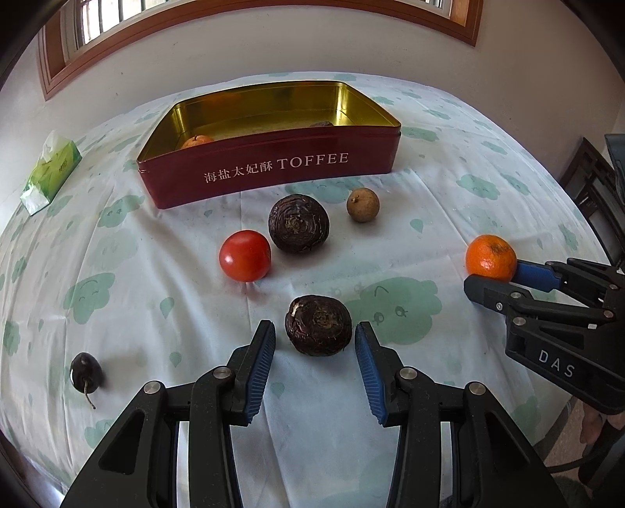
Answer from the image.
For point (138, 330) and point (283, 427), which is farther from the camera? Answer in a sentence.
Between point (138, 330) and point (283, 427), the object deeper in the scene is point (138, 330).

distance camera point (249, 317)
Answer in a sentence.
Point (249, 317) has a depth from the camera of 13.2 cm.

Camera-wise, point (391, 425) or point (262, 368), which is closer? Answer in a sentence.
Out of point (391, 425) and point (262, 368), closest to the camera is point (391, 425).

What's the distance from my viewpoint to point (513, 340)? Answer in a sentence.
Along the camera's viewing axis, point (513, 340) is 7.8 cm out.

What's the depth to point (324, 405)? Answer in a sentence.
From where the picture was taken, point (324, 405) is about 10.7 cm away.

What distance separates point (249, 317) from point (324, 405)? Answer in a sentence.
The actual distance between point (249, 317) and point (324, 405) is close to 6.4 cm.

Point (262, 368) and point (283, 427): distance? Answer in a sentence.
The estimated distance from point (283, 427) to point (262, 368) is 3.9 cm.

